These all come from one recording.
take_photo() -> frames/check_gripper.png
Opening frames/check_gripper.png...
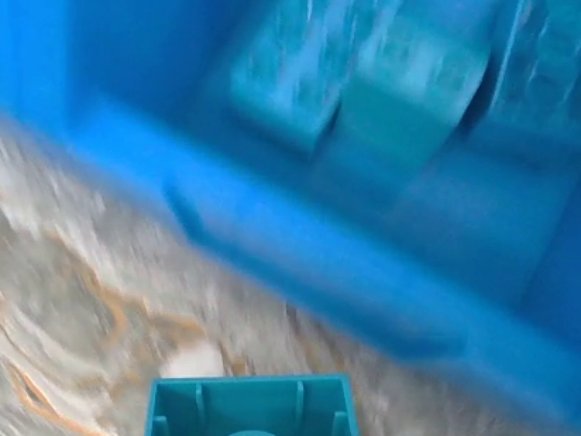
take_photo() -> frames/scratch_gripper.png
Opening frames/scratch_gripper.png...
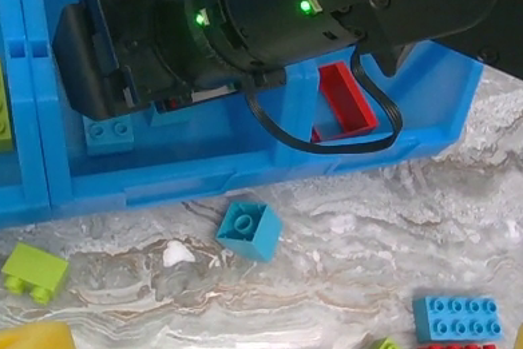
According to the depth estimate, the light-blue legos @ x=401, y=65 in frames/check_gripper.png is 14.7 cm from the camera.
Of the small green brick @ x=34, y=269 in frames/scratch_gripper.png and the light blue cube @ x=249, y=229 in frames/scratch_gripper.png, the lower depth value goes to the small green brick.
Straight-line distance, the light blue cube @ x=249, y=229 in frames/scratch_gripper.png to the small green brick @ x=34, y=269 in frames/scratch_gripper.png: 13.8 cm.
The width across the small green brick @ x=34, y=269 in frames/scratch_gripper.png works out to 3.4 cm.
